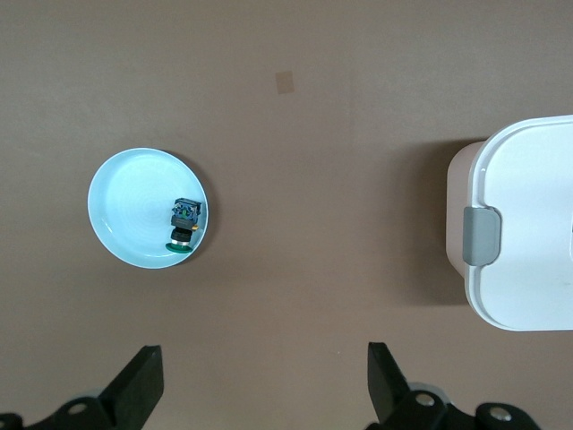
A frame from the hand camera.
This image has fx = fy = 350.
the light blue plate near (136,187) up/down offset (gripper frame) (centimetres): up 8
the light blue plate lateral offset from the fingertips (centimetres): left 23
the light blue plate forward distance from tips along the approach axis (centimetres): 38
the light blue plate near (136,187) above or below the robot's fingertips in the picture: above
